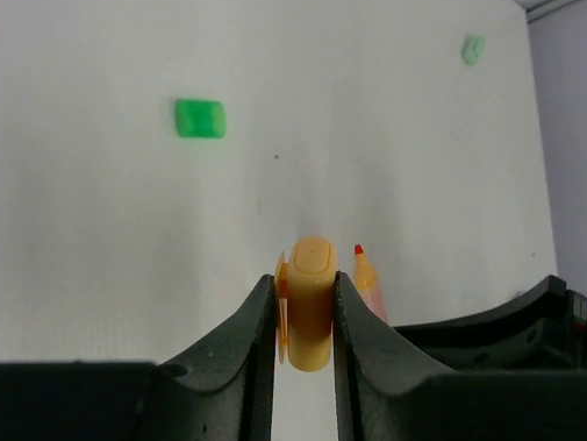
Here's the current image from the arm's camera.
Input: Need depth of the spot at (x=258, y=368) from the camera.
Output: 7.7 cm
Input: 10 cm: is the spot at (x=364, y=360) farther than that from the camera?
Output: No
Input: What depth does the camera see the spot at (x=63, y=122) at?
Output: 26.6 cm
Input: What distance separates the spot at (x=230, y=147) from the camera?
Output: 33.9 cm
